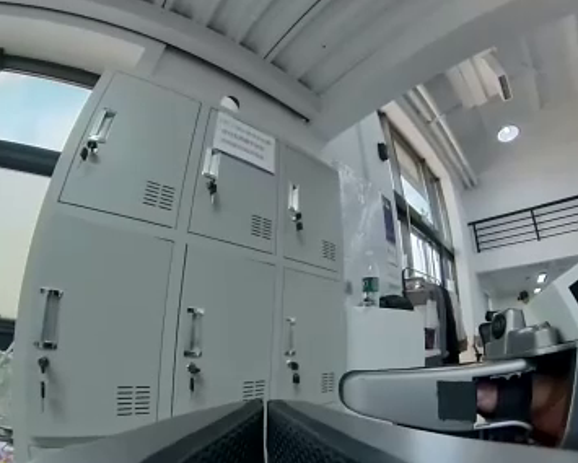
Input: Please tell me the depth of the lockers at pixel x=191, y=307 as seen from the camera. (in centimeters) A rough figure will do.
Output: The depth is 49 cm.
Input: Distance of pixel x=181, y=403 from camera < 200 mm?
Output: No.
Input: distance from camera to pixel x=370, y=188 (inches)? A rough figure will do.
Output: 51 in from the camera.
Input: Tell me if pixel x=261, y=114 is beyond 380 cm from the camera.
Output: No.
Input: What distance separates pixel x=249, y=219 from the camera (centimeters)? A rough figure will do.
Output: It's 68 cm away.
